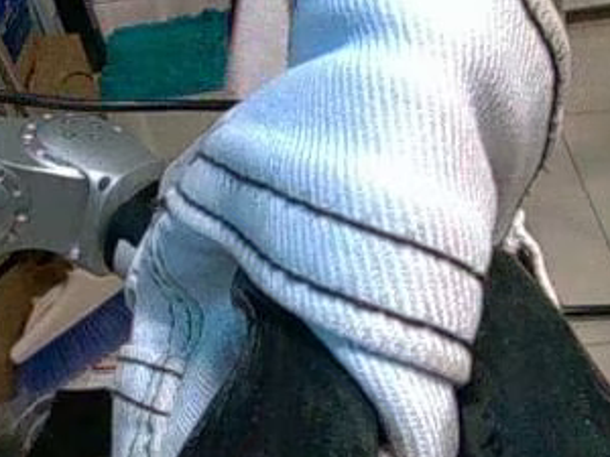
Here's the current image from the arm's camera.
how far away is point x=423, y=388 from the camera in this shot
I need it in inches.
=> 2.5 in.
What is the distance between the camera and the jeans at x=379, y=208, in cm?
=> 6.4 cm, roughly.
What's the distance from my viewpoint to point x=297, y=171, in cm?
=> Around 6.9 cm.
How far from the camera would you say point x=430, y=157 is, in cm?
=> Point x=430, y=157 sits about 6.6 cm away.
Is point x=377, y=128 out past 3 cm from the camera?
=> yes
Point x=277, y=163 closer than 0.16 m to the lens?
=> yes
